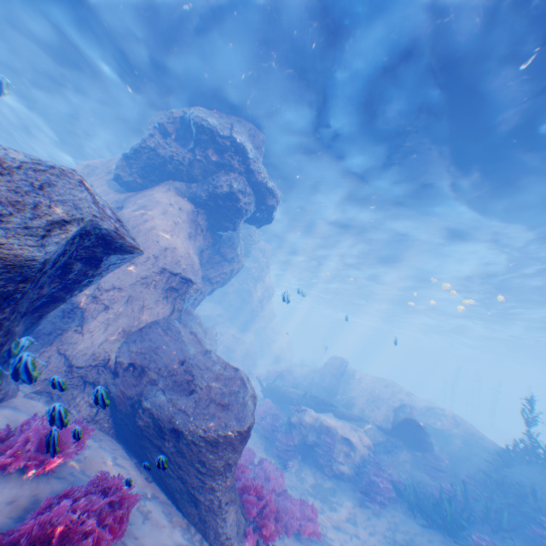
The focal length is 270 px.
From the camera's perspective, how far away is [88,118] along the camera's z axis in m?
15.7

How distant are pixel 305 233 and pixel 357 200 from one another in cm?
717

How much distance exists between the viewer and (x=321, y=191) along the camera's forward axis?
636 inches

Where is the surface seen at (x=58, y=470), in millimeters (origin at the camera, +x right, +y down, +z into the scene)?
(-3313, 3049, 4215)

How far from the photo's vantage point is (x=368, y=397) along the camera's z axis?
1688 cm

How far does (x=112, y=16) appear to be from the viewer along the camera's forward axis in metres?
9.49

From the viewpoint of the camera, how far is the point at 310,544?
757 cm

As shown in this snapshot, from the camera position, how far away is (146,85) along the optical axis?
476 inches

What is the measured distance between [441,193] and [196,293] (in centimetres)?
1244

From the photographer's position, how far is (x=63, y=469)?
4316 millimetres

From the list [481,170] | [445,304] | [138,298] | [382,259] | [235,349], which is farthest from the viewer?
[445,304]

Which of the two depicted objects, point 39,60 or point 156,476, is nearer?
point 156,476

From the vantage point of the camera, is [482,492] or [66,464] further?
[482,492]

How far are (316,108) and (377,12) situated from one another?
3.64 metres

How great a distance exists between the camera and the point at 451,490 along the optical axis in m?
11.4

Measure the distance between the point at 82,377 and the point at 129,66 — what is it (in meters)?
12.2

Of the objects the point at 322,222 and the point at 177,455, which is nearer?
the point at 177,455

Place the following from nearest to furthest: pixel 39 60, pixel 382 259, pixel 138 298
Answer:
pixel 138 298, pixel 39 60, pixel 382 259

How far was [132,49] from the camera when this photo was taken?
34.5 ft

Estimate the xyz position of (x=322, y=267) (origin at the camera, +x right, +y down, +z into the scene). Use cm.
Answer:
(549, -62, 3055)

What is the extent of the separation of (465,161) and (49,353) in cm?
1546

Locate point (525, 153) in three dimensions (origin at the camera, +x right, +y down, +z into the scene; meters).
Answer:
(9.24, -4.39, 10.01)

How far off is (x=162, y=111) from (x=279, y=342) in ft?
98.3
